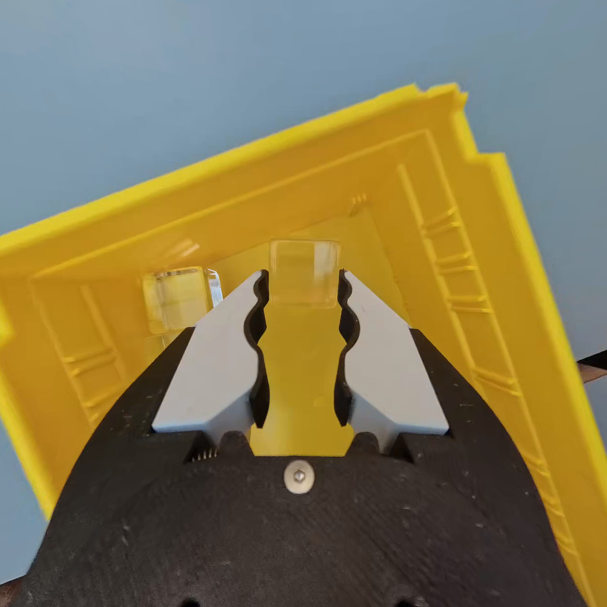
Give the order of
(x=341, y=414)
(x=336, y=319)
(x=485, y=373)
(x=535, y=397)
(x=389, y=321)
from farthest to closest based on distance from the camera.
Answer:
1. (x=336, y=319)
2. (x=485, y=373)
3. (x=535, y=397)
4. (x=389, y=321)
5. (x=341, y=414)

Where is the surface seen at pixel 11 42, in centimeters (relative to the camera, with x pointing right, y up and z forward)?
(-20.9, 18.6, 18.2)

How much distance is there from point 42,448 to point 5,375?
0.031 metres

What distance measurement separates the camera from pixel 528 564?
0.042m

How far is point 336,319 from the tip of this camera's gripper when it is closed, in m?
0.062

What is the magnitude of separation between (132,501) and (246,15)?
288mm

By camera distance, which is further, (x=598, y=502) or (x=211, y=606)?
(x=598, y=502)

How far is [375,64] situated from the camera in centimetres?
19.6

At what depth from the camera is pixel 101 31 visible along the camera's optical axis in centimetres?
18.5

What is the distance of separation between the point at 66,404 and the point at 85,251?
0.225 ft

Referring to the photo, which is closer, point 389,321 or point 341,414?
point 341,414

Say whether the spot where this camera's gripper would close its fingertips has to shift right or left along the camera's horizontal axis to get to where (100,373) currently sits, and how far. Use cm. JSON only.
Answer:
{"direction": "left", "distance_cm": 10.6}

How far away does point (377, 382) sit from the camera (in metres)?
0.075

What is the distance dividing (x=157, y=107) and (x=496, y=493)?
0.896ft

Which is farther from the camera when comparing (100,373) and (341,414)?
(100,373)

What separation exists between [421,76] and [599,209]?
18.2cm

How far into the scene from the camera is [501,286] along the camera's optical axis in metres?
0.118

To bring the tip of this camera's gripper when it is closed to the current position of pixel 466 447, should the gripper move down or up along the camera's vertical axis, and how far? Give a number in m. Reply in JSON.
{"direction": "down", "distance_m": 0.048}

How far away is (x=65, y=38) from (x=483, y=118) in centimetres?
31.8

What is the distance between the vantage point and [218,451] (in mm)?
65

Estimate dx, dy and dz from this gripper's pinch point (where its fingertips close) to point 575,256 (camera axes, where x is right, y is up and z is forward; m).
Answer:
(0.226, 0.025, 0.059)

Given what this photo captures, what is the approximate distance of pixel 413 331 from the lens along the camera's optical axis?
0.306ft

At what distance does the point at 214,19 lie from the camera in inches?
7.41

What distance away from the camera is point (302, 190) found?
13.4 cm

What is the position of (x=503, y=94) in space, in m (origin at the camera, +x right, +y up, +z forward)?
(0.159, 0.166, 0.202)

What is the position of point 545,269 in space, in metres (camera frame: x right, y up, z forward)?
(0.200, 0.028, 0.211)

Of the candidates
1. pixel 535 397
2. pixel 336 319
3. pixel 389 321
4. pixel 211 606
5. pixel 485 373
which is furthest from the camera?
pixel 336 319
